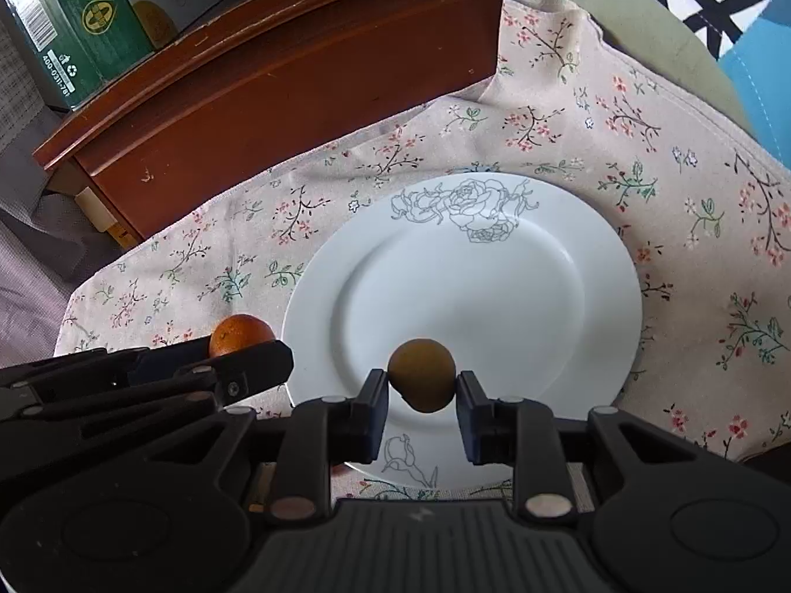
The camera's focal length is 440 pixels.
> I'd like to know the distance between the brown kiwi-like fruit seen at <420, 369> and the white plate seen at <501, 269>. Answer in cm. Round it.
They're about 12 centimetres apart.
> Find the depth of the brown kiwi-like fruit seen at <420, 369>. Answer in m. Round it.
Depth: 0.14 metres.
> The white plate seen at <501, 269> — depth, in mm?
About 250 millimetres.
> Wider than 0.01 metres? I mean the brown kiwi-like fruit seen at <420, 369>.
Yes
